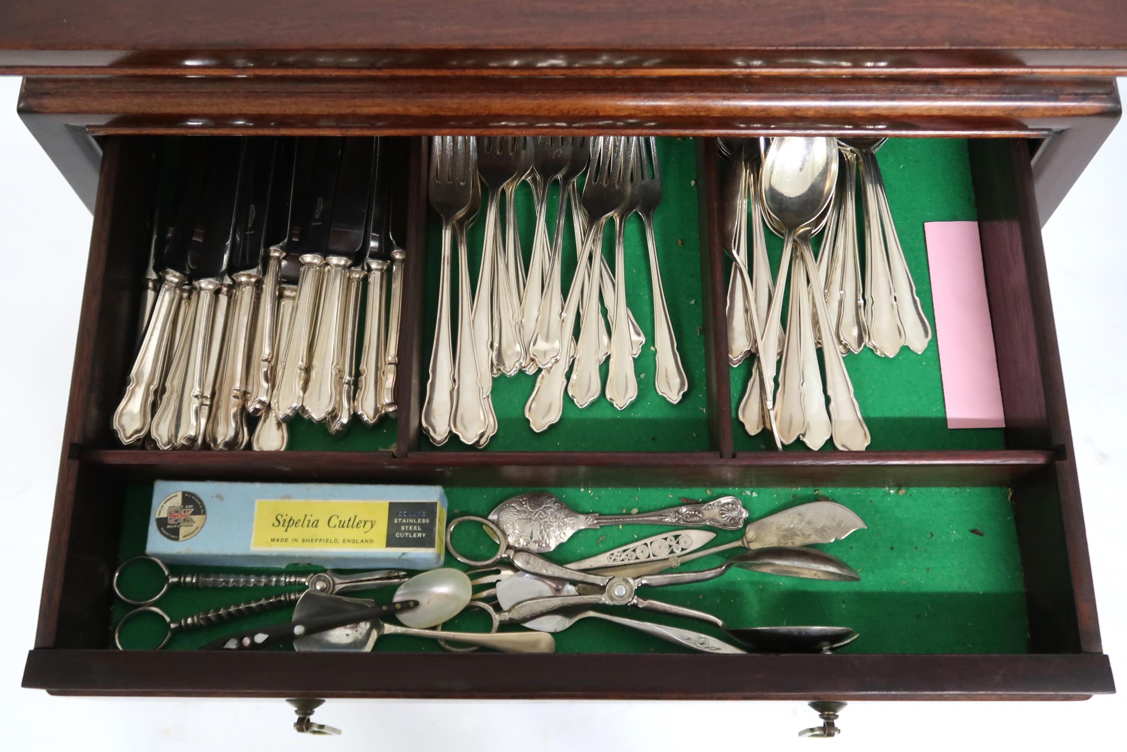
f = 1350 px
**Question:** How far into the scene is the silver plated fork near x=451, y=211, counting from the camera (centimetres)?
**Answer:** 91.5 cm

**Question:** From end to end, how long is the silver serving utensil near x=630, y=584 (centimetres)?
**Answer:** 22.0 cm

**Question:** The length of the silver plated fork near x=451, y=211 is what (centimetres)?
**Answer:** 20.8 cm

